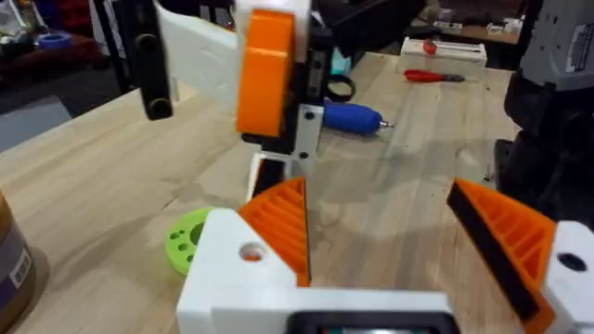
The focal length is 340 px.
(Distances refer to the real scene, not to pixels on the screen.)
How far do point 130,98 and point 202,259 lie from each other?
68.5cm

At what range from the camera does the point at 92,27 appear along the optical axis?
2.723 metres

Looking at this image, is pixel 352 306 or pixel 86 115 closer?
pixel 352 306

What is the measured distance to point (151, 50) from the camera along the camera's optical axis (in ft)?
0.970

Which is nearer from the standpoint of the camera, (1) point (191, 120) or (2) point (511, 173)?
(2) point (511, 173)

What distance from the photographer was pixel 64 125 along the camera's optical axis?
23.25 inches

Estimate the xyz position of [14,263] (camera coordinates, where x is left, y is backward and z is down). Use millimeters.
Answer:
(238, -287, 80)

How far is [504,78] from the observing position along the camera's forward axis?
0.793 metres

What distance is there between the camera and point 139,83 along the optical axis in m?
0.314

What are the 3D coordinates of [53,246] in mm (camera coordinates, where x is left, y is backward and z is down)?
(266, -373, 84)

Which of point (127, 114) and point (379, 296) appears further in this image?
point (127, 114)

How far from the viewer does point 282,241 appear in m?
0.115

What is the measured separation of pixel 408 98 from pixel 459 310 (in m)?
0.478

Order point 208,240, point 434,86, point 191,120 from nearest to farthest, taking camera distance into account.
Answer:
point 208,240
point 191,120
point 434,86

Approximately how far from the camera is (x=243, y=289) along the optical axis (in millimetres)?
89

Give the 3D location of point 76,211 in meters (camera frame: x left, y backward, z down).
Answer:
(0.270, -0.418, 0.051)

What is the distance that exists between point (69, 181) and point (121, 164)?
0.225 feet

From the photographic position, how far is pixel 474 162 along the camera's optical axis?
51.3 centimetres

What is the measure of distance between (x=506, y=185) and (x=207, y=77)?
1.277 feet

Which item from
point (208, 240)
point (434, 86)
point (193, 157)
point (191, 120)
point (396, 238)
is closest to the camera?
point (208, 240)

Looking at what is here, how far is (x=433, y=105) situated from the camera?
2.205 ft

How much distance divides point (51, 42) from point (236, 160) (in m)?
1.119

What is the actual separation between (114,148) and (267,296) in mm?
533
